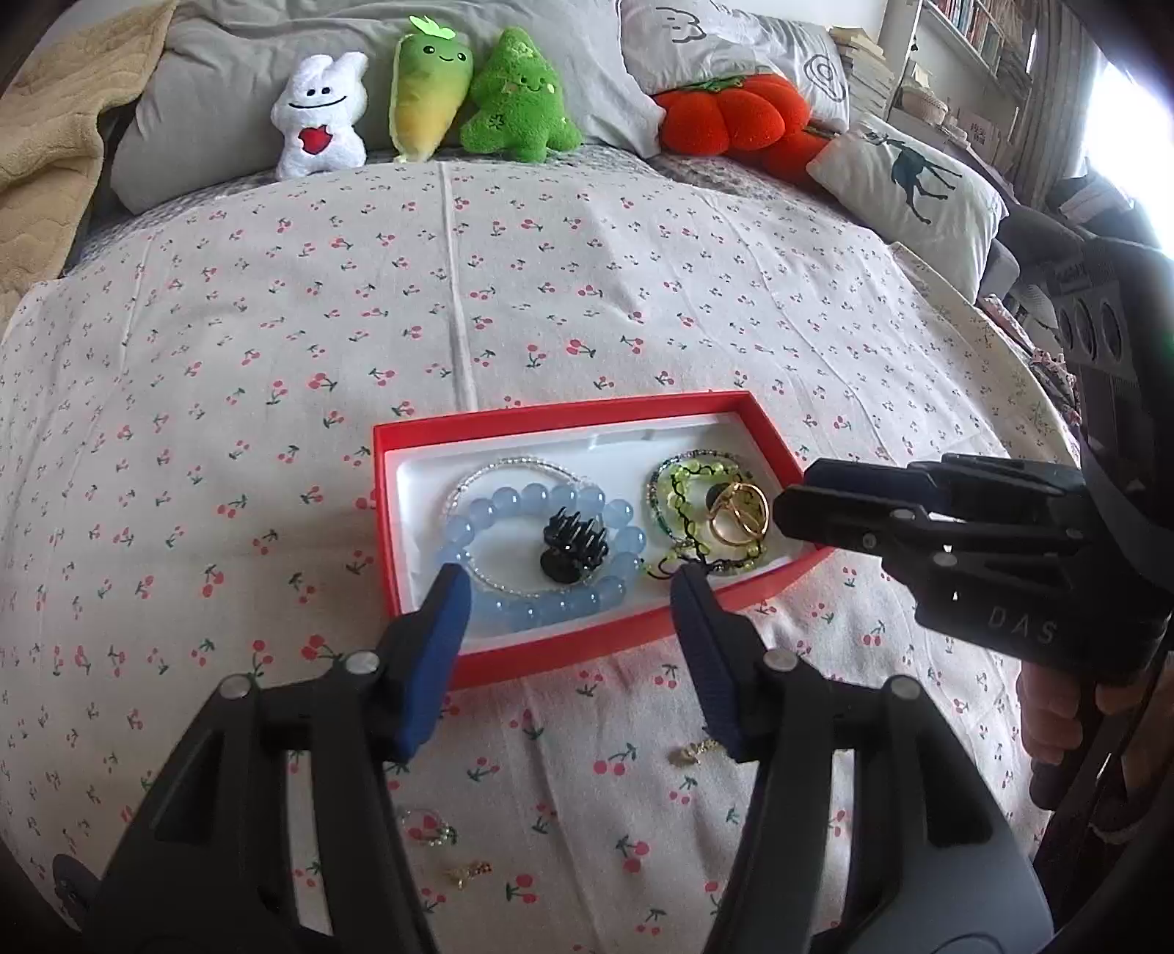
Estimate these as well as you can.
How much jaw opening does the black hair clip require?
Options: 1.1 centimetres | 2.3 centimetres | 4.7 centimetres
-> 2.3 centimetres
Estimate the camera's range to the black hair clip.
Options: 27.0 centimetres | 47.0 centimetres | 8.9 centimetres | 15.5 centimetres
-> 15.5 centimetres
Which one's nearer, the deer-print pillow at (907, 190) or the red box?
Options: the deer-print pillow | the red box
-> the red box
